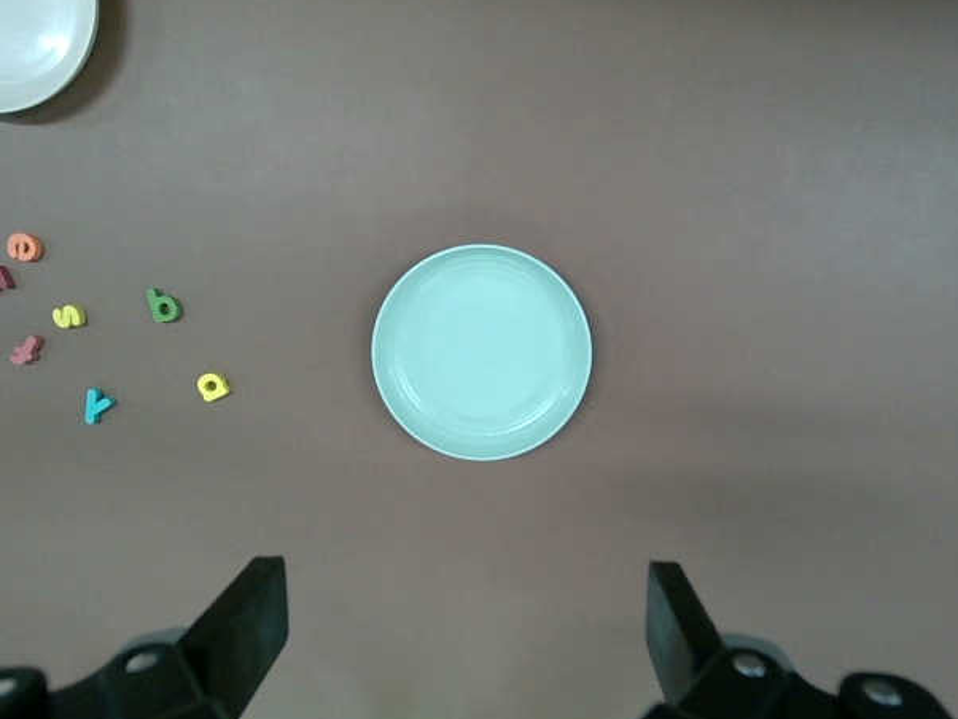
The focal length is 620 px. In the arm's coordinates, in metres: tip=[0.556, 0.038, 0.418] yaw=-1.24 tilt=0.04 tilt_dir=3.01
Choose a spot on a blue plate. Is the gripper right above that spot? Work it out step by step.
Blue plate: pixel (482, 333)
Spot straight below the gripper: (505, 346)
Gap right in the picture: about -0.021 m
Gap up in the picture: about 0.013 m
Picture right, in the arm's axes = (cos(yaw), sin(yaw)) = (cos(-1.24), sin(-1.24)) = (0.325, -0.946)
Picture up, in the arm's axes = (-sin(yaw), cos(yaw)) = (0.946, 0.325)
Move = gap right * picture right + gap up * picture up = -0.021 * (0.325, -0.946) + 0.013 * (0.946, 0.325) = (0.005, 0.024) m
Goal = tip + move = (0.556, 0.038) + (0.005, 0.024) = (0.561, 0.062) m
Distance to move = sqrt(0.005^2 + 0.024^2) = 0.025 m
Lined up (within 0.02 m)? 0.025 >= 0.02, so no
